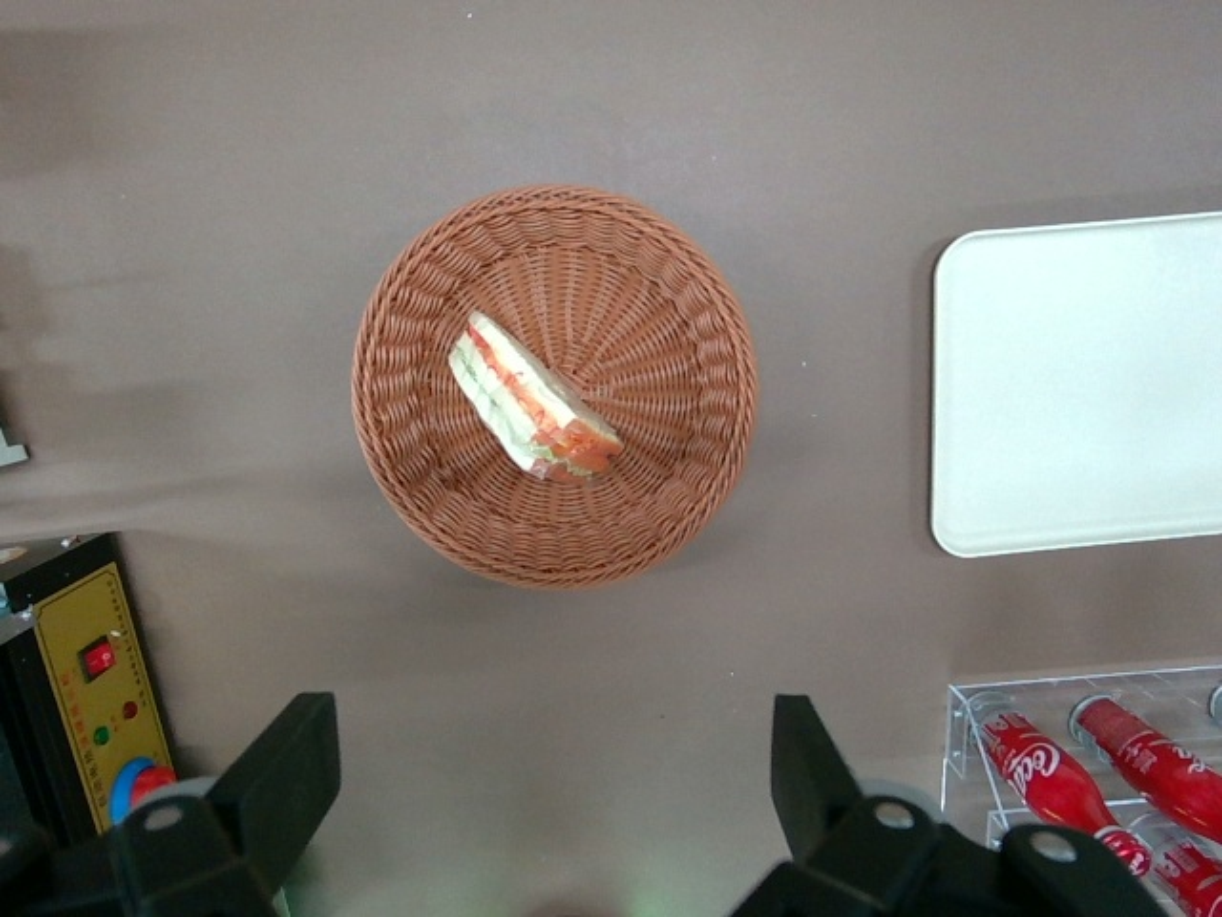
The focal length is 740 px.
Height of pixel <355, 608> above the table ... 0.0 inches
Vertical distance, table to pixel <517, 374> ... 3.4 inches
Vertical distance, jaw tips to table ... 17.5 inches
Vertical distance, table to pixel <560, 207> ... 2.1 inches
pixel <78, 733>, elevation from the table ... 3.8 inches
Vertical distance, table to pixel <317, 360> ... 0.0 inches
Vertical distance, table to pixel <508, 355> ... 2.8 inches
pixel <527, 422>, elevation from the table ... 4.7 inches
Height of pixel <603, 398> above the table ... 0.8 inches
